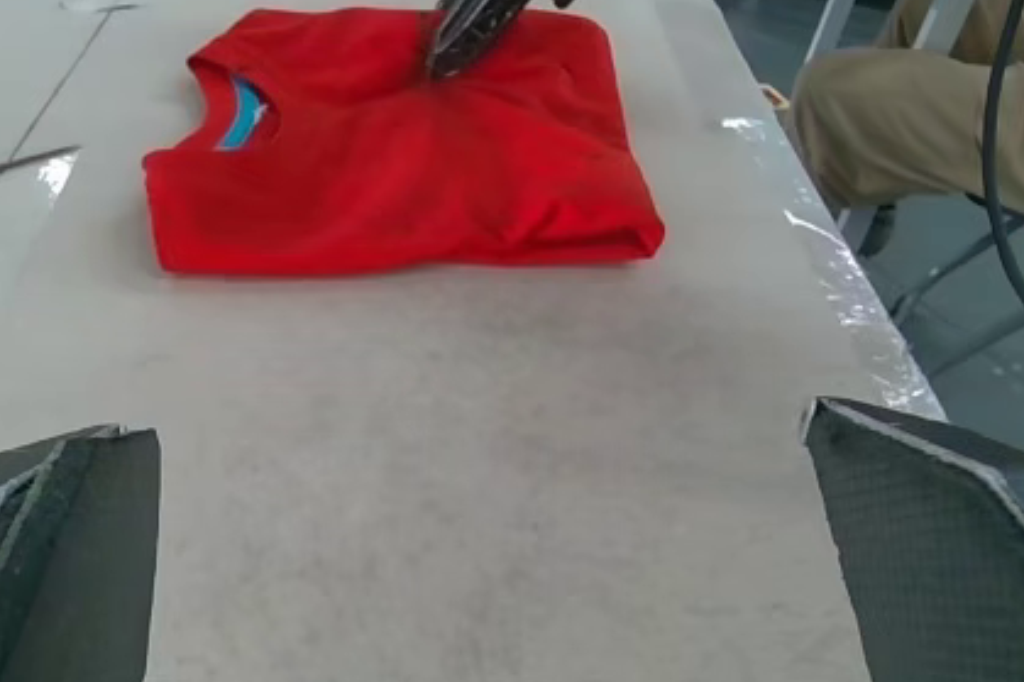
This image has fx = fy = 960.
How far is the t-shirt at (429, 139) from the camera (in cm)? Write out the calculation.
Real size: about 19.8 cm
Edge pixels: (166, 147), (626, 134)
Size in pixels = sqrt((626 - 166)^2 + (147 - 134)^2) = 460 px
Depth = focal length * real size / size in pixels = 960 * 19.8 / 460 = 41.3 cm
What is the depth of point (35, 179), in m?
0.387
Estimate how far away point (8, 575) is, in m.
0.066
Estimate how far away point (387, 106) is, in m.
0.417
